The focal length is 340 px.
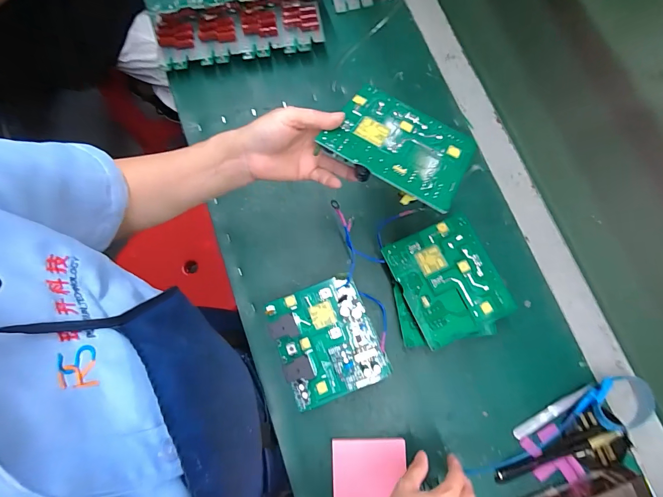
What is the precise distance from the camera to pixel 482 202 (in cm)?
47.6

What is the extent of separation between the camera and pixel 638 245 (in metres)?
0.478

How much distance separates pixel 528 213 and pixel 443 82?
0.236m

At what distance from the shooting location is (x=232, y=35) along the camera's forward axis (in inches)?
19.38

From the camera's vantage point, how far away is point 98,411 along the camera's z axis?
0.183 m

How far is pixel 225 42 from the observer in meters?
0.494

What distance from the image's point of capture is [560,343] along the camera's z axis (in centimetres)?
43.8

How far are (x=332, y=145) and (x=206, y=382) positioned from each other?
21.5 cm

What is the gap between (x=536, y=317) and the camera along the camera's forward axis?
0.447m

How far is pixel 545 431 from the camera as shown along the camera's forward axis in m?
0.410

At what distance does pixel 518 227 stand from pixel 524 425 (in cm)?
25.0

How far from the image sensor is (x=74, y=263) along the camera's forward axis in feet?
0.699

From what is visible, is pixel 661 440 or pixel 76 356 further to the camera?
pixel 661 440

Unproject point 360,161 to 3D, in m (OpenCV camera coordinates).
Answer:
(0.026, -0.077, 0.304)

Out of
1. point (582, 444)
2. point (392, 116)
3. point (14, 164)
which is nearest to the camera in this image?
point (14, 164)

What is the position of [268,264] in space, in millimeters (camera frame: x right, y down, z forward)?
(-86, 21, 466)

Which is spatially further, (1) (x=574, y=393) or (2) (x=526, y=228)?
(2) (x=526, y=228)

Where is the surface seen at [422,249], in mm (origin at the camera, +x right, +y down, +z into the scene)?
(110, 1, 418)

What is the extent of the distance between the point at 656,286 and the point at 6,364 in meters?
0.702

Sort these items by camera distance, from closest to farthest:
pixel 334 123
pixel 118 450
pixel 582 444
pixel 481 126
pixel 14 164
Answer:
1. pixel 118 450
2. pixel 14 164
3. pixel 334 123
4. pixel 582 444
5. pixel 481 126

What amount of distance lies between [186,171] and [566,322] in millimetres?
486

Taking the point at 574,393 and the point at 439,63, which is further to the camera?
the point at 439,63

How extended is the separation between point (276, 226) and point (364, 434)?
29.0 centimetres
